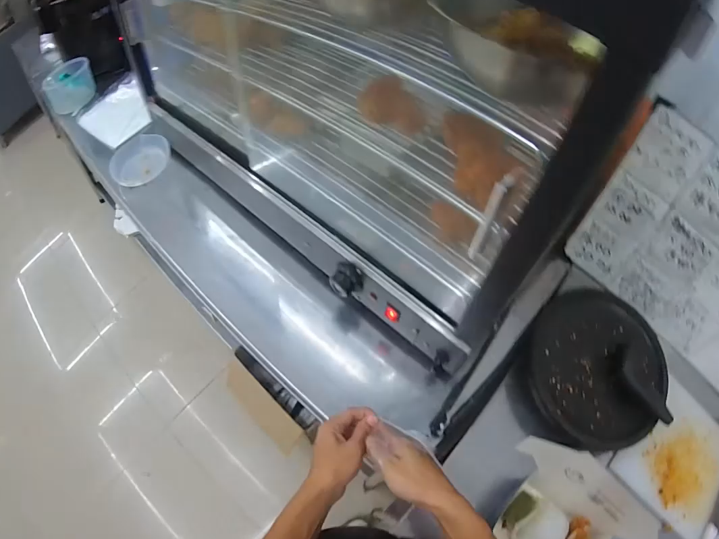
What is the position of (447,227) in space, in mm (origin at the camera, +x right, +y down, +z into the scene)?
(121, -59, 566)

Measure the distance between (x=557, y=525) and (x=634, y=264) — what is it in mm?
509

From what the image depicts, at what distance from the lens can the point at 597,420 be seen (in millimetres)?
563

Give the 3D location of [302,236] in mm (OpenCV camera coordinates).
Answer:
(-97, -57, 699)

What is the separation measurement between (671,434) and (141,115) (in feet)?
4.96

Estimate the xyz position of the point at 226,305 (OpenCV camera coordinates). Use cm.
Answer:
(-35.3, 9.1, 106.2)

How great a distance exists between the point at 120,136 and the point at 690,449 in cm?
154.1

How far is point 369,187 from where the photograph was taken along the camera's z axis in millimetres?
629

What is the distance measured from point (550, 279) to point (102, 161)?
3.758ft

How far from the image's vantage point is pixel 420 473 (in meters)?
0.40

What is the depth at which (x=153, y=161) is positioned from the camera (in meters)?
0.90

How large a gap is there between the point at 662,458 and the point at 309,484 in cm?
62.9

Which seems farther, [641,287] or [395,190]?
[641,287]

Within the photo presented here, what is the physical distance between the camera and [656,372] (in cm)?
59.6

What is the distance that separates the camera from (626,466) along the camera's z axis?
0.55 m

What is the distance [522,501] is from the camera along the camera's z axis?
1.674ft

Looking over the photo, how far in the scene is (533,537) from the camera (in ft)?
1.52

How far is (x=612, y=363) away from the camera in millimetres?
615

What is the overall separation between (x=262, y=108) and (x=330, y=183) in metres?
0.20

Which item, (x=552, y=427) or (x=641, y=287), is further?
(x=641, y=287)
